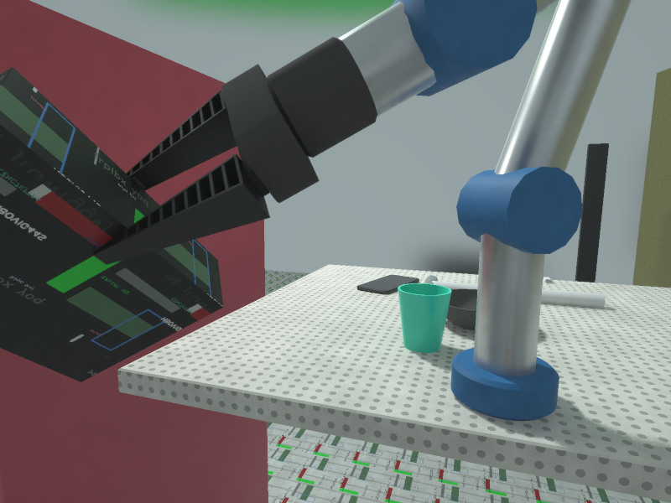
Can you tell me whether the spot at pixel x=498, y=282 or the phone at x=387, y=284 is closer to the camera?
the spot at pixel x=498, y=282
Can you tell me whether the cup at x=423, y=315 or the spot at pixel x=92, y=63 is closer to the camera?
the cup at x=423, y=315
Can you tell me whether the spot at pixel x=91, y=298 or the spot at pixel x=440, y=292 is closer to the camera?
the spot at pixel x=91, y=298
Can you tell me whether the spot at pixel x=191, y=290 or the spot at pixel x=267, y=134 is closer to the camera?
the spot at pixel x=267, y=134
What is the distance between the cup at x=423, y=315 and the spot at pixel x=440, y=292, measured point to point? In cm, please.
5.9 cm
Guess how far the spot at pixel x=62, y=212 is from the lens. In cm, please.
26.8 cm
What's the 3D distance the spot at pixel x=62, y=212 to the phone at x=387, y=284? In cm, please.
69.0 cm
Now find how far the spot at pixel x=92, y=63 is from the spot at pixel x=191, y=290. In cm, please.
52.5 cm
